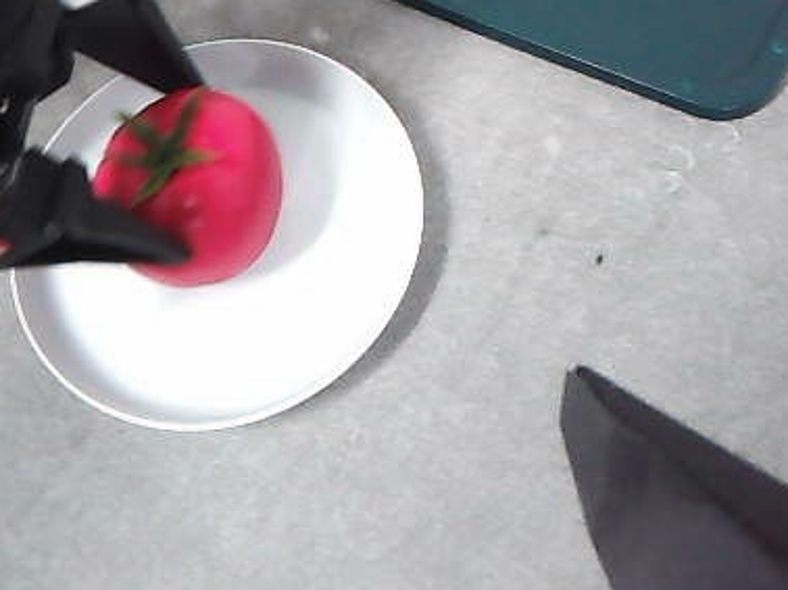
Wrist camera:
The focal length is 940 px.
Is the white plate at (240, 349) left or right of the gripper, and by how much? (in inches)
Left: 0.4 inches
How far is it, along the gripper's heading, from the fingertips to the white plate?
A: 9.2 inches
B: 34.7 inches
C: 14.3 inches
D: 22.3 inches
A: 9.2 inches
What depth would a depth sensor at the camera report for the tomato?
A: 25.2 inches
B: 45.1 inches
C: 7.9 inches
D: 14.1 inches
D: 14.1 inches
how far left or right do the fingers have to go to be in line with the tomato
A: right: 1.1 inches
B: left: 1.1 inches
B: left: 1.1 inches
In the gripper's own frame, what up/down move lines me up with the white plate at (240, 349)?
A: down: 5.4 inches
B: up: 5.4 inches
A: down: 5.4 inches
